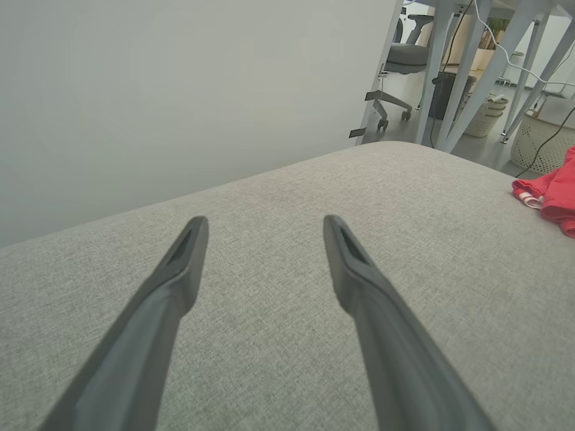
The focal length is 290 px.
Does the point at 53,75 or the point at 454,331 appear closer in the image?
the point at 454,331

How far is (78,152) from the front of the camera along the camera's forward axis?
36.2 cm

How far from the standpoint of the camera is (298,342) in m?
0.158

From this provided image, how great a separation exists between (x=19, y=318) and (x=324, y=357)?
165 mm

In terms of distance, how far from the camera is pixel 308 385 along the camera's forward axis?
0.460 feet

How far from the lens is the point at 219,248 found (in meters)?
0.213

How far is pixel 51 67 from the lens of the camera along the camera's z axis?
0.297m

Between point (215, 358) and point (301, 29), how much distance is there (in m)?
0.542

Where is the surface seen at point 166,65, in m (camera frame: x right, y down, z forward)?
(-0.170, -0.212, 0.382)

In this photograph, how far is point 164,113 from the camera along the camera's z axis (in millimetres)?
416

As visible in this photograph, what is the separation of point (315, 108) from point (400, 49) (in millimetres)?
1031

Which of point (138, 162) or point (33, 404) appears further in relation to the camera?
point (138, 162)

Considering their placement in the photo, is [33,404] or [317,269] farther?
[317,269]

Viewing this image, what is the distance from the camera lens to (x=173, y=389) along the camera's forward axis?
0.126 metres

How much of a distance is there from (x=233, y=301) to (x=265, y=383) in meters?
0.050

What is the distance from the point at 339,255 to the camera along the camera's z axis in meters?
0.093

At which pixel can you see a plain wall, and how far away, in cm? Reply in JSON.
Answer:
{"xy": [110, 90], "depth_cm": 35.0}

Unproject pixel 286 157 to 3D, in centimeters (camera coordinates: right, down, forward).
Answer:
(-0.3, -13.1, 64.8)
